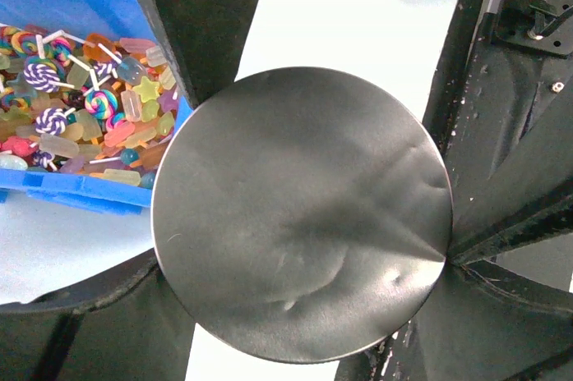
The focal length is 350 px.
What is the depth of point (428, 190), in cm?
9.7
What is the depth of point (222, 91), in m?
0.102
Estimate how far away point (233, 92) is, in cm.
10.2
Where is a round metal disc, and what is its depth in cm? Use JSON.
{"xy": [301, 198], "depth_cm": 9.5}
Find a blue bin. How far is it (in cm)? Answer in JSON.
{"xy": [80, 11], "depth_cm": 26.3}
